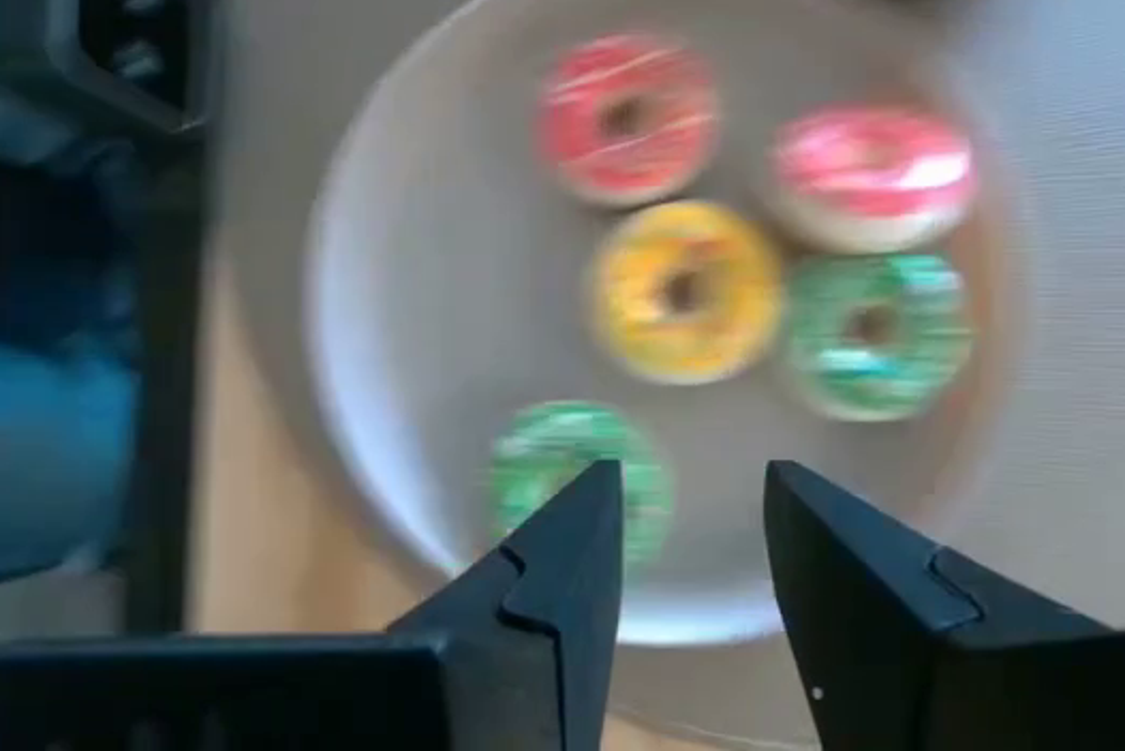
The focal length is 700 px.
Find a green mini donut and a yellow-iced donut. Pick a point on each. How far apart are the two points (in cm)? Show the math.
Green mini donut: pixel (875, 341), depth ≈ 19.1 cm
Yellow-iced donut: pixel (685, 283), depth ≈ 19.3 cm
Difference across the image ≈ 5.5 cm
Depth difference = 19.3 - 19.1 = 0.2 cm
Straight-line distance = sqrt(difference across the image^2 + depth difference^2) = sqrt(5.5^2 + 0.2^2) = 5.5 cm
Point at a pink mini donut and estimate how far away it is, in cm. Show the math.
Location: (629, 99)
Edges: (540, 120), (715, 120)
Span in pixels = 715 - 540 = 175 px
Actual span ≈ 5.0 cm
Distance from the camera = focal length * actual span / span in pixels = 700 * 5.0 / 175 = 20.0 cm
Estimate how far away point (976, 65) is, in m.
0.204
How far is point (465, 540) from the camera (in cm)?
19.9
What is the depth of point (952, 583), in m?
0.067
